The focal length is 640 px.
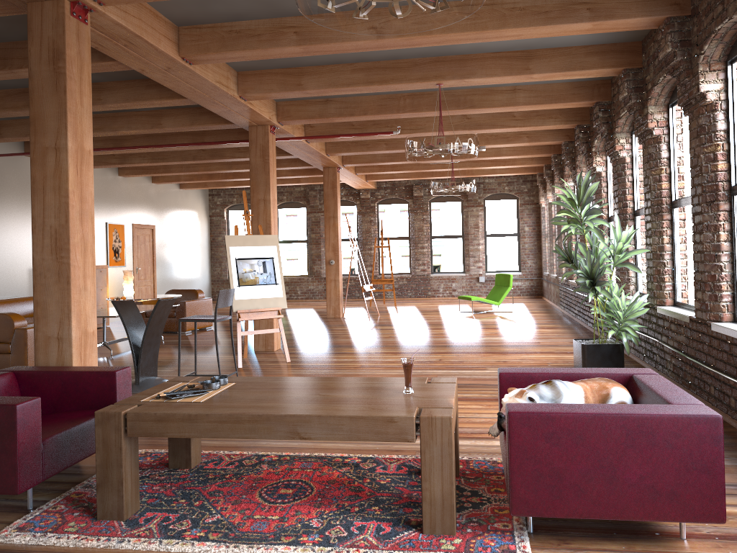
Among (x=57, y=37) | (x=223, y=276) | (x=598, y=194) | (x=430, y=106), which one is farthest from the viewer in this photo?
(x=223, y=276)

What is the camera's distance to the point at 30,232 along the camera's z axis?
11.0 metres

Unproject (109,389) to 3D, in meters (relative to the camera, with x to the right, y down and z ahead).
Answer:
(-1.63, 0.89, 4.01)

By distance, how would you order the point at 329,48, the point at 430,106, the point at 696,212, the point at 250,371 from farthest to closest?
1. the point at 430,106
2. the point at 250,371
3. the point at 329,48
4. the point at 696,212

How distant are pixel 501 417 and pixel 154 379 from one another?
14.1 ft

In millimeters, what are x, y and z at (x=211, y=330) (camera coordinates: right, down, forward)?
(-2797, 1490, 11338)

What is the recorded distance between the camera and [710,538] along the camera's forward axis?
2.80 m

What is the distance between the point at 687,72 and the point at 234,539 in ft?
15.4

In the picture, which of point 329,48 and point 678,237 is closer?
point 329,48

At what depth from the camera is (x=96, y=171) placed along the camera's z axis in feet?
42.6

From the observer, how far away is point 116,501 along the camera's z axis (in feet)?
10.2

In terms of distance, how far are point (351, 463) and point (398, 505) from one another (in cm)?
70

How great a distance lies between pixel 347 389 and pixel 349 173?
35.9 ft

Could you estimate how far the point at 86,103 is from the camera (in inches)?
179

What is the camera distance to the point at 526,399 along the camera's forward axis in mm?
3101

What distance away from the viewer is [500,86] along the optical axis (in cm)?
815

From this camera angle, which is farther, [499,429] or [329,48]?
[329,48]

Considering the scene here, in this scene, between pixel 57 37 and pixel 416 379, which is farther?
pixel 57 37

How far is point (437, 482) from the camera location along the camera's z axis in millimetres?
2863

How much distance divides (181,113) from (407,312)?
6.92 m

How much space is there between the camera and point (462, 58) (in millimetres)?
6811

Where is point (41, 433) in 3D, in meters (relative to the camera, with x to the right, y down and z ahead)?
(-1.69, 0.97, 3.30)

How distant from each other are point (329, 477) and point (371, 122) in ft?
23.3
